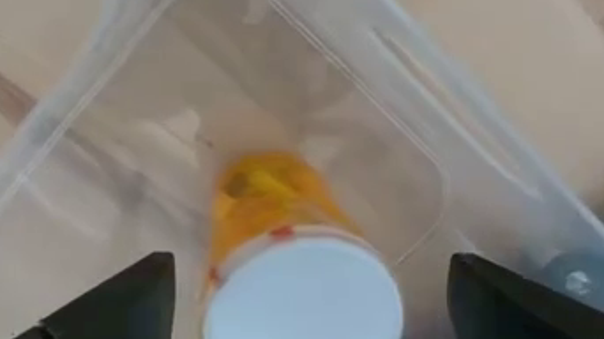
How far off is pixel <417, 2> from whoever took this picture (mm)? Leave out the unit.
=> 181
how much farther is pixel <398, 228> compared to pixel <25, 161>
Give it in mm. Leave out the unit.
=> 35
Please report the distance between the lens and pixel <456, 147>. Give it in mm. Leave out the unit.
=> 202
Can you tell how far pixel <599, 67> is from the camera (mm)? Leave out the unit.
=> 201
So how far away from us is pixel <449, 4> in this picture (mm)? Leave out the unit.
=> 183
